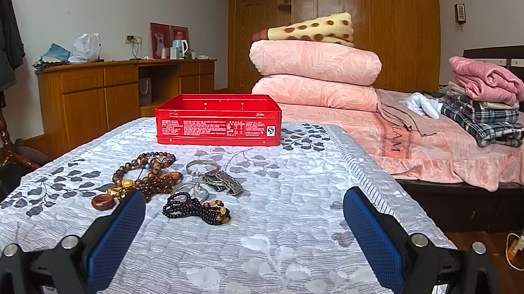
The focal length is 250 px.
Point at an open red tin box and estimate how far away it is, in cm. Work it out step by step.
Pixel: (219, 119)
Endpoints: (155, 119), (281, 120)
Apparent size = √((281 - 155)² + (120 - 119)²) = 126 px
Actual size ≈ 23.8 cm
Depth = focal length × actual size / apparent size = 250 × 23.8 / 126 = 47.2 cm
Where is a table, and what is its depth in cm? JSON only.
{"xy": [284, 247], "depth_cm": 19.6}
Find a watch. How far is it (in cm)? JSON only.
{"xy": [224, 181], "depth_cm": 29.4}
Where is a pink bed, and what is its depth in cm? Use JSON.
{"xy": [444, 143], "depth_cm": 73.0}
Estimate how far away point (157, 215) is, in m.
0.236
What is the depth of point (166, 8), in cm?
279.2
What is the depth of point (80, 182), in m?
0.284
